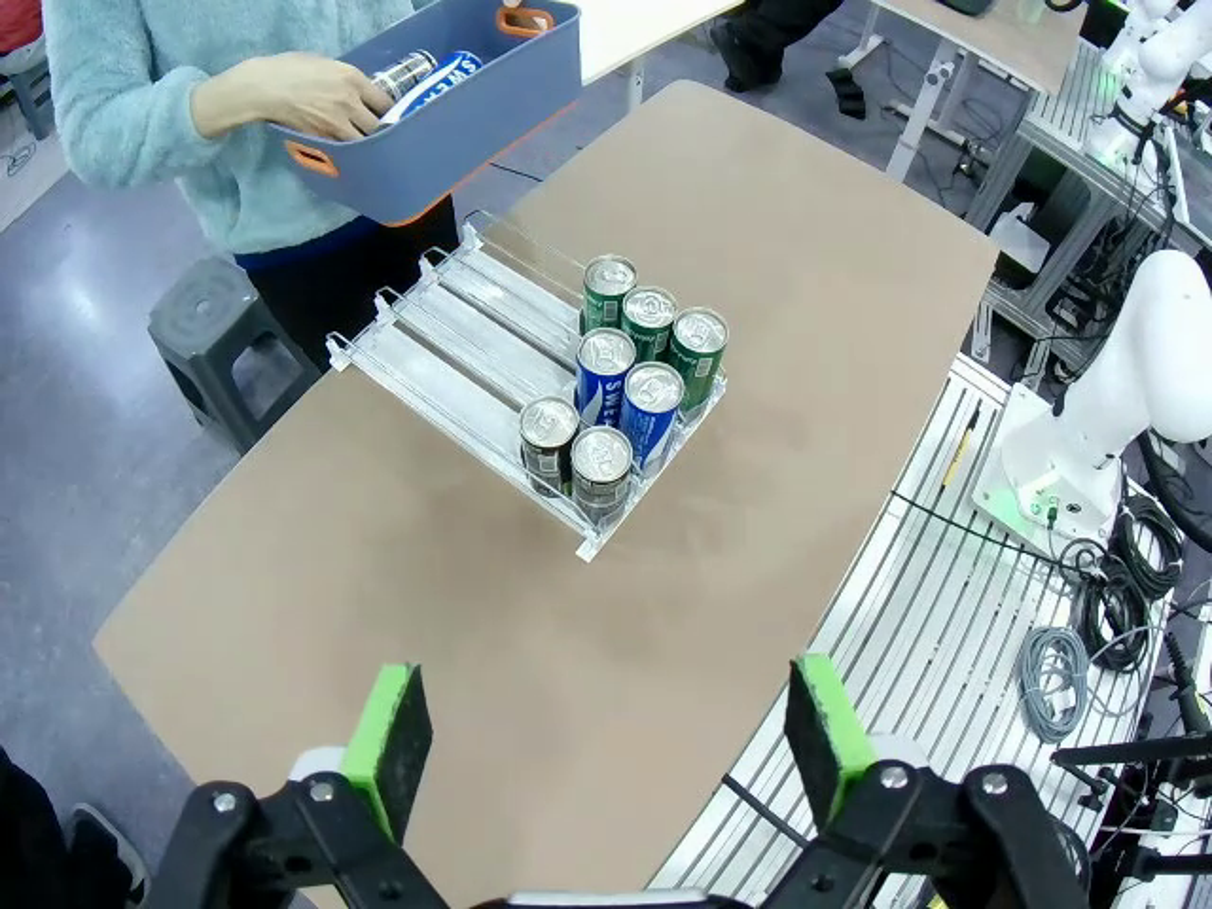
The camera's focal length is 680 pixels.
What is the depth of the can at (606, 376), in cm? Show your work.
Real size ≈ 4.1 cm
Edges: (578, 375), (624, 378)
Size in the image = √((624 − 578)² + (378 − 375)²) = 46 px
Distance from the camera = focal length × real size ÷ size in the image = 680 × 4.1 ÷ 46 = 60.6 cm
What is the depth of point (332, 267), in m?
0.846
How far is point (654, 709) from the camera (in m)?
0.602
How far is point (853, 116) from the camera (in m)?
2.424
